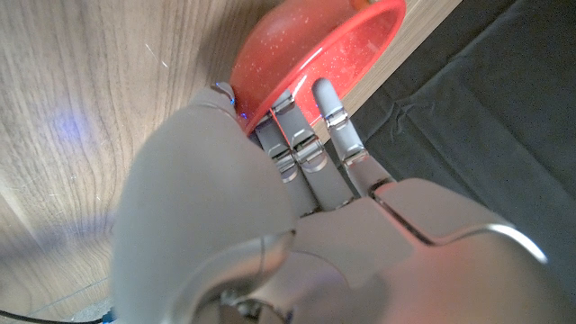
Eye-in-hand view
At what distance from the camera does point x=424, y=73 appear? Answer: Maybe 17.1 in.
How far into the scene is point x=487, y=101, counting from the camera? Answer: 14.9 in, roughly.
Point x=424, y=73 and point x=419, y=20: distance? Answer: Approximately 4.7 in.
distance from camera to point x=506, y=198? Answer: That's 15.2 in.
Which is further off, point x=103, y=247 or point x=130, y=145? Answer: I think point x=103, y=247.
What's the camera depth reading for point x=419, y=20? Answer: Around 13.8 in.
